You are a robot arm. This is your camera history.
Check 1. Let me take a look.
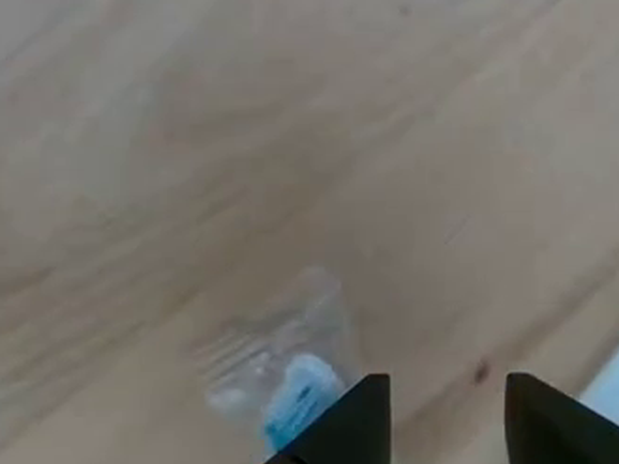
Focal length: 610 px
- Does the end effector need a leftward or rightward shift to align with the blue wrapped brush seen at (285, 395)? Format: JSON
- {"estimate": "left"}
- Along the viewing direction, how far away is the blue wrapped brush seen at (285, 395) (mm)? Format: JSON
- {"estimate_mm": 116}
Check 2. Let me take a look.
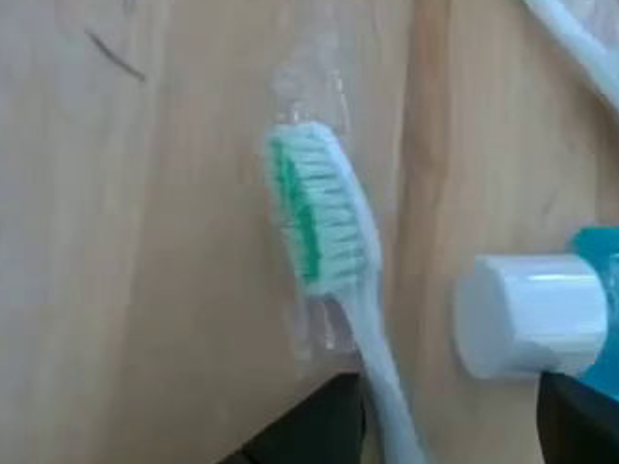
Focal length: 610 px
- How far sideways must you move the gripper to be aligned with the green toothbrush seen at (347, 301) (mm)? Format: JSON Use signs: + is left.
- {"left_mm": 17}
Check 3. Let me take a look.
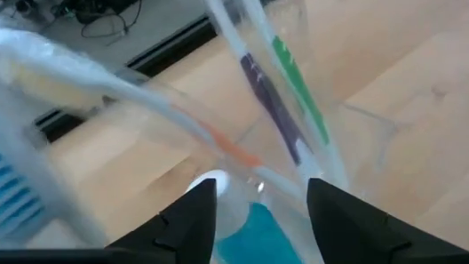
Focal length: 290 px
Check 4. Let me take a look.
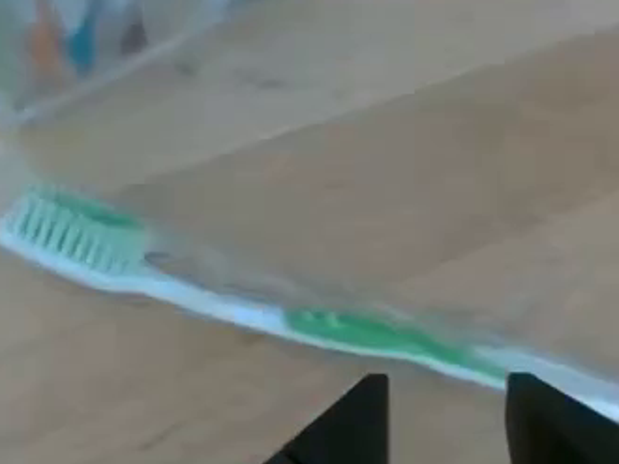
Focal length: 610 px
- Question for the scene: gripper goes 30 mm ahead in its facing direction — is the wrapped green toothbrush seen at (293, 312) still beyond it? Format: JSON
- {"estimate": true}
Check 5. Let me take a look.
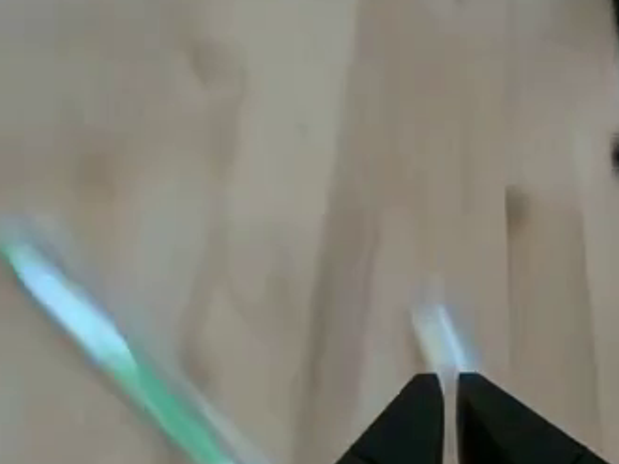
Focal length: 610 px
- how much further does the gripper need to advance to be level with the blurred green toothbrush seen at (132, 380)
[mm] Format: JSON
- {"estimate_mm": 104}
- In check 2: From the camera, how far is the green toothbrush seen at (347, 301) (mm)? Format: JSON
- {"estimate_mm": 97}
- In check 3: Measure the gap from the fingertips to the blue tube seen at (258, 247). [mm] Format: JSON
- {"estimate_mm": 28}
